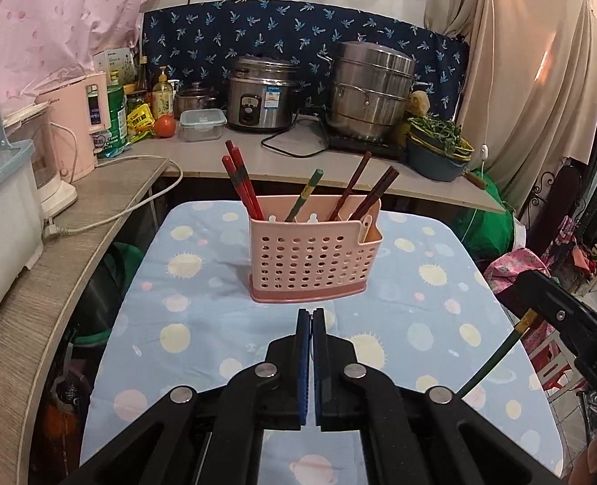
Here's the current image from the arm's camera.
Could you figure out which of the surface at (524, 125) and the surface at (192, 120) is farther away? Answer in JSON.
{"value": "surface at (524, 125)"}
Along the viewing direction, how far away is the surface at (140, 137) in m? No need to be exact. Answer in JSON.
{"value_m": 0.76}
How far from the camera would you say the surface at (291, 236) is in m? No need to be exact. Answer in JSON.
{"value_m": 0.33}
